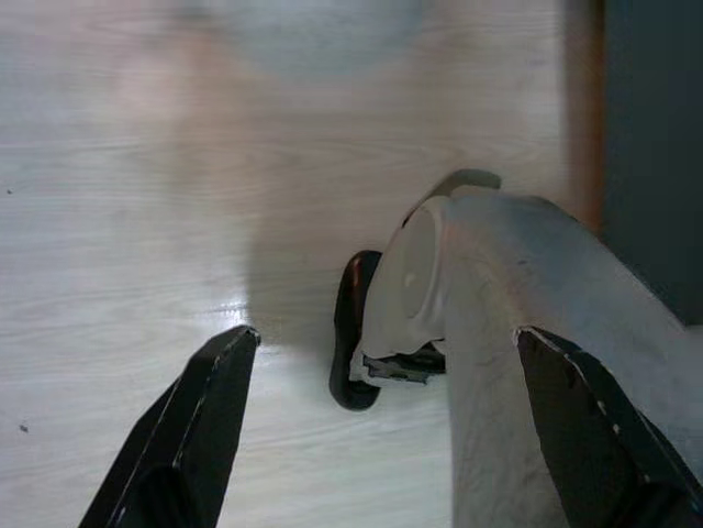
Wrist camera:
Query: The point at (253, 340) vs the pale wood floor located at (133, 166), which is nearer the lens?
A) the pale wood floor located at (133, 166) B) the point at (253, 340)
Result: B
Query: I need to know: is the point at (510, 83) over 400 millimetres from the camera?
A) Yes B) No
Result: A
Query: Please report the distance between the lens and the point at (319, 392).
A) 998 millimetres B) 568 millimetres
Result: B
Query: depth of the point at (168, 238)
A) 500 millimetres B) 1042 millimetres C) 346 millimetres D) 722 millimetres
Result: A
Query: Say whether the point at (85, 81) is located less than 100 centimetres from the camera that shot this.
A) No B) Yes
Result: B
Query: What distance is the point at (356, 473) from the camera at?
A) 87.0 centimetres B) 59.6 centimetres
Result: B
